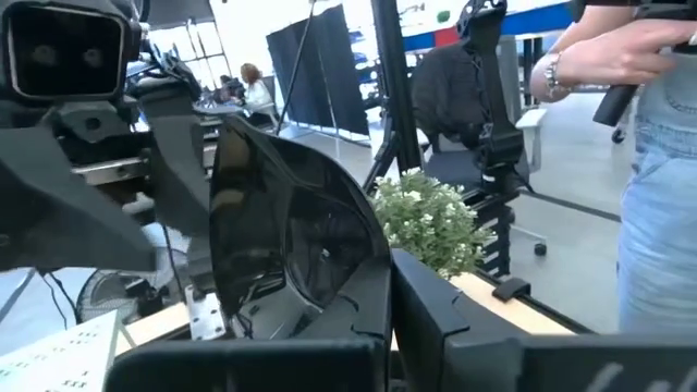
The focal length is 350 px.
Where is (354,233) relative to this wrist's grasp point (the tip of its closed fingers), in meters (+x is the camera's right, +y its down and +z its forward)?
(-0.009, -0.009, 0.000)

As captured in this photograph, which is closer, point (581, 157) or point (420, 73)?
point (420, 73)

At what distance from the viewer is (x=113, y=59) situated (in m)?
0.181

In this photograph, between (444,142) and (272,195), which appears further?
(444,142)

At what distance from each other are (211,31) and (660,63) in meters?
4.425

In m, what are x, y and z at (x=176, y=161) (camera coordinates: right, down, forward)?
(-0.086, -0.019, 0.174)

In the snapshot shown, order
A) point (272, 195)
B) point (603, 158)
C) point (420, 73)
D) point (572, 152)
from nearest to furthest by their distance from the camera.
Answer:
point (272, 195) → point (420, 73) → point (603, 158) → point (572, 152)

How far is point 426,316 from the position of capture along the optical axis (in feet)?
0.222

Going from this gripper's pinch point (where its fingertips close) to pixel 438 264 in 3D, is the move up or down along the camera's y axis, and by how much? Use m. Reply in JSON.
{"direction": "down", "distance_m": 0.059}

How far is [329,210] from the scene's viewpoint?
4.42 inches

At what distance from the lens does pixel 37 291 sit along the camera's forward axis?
2661mm

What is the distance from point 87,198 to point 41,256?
0.038m

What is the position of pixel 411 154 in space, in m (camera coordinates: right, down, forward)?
(0.106, -0.080, 0.624)

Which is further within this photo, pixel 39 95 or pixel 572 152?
pixel 572 152

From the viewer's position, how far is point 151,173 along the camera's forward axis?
0.605ft

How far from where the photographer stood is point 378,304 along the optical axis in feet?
0.231

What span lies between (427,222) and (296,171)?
327 mm

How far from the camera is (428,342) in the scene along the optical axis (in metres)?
0.067

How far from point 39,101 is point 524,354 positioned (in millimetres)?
225

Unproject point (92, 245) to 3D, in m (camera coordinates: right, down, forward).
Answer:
(-0.097, 0.017, 0.131)

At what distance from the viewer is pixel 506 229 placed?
781 millimetres

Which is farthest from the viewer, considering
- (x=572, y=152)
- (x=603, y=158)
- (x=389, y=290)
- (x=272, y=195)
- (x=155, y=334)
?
(x=572, y=152)

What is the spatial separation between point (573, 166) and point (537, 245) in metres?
1.240

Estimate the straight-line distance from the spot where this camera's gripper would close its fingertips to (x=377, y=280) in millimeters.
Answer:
27

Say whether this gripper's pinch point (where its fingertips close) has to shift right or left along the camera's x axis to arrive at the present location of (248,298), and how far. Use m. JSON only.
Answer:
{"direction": "left", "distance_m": 0.048}

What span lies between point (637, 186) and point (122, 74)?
2.394 ft

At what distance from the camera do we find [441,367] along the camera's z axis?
0.061 m
